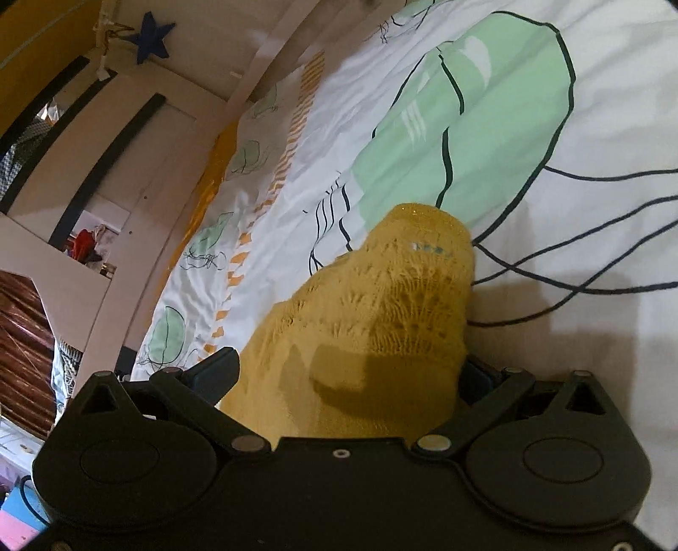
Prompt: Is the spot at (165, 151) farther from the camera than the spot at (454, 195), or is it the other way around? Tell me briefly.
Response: The spot at (165, 151) is the more distant one.

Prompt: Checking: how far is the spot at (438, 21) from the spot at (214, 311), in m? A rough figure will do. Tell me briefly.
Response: Straight line: 0.61 metres.

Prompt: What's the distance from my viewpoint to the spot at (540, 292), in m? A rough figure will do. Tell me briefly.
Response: I'd say 0.11 metres.

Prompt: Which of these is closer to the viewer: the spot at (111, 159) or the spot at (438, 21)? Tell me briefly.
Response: The spot at (438, 21) is nearer the lens.

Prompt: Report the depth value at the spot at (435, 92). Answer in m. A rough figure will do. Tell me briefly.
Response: 0.22 metres from the camera.

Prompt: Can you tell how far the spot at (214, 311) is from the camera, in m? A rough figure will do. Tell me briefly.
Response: 0.57 metres.

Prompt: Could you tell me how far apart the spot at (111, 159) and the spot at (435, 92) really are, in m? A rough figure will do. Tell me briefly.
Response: The distance is about 1.10 metres.

